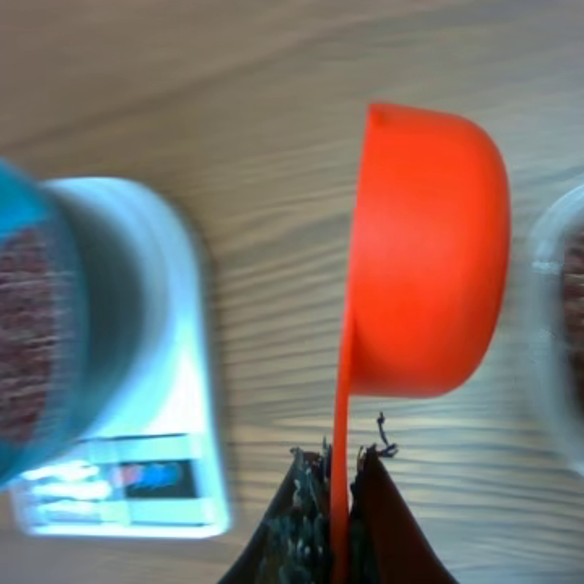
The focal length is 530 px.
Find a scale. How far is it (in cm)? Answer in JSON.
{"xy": [135, 485], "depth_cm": 31.4}
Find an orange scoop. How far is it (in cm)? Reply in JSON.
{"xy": [430, 236], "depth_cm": 9.4}
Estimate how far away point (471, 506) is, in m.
0.262
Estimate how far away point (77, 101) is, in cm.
36.6
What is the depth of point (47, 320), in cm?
29.2
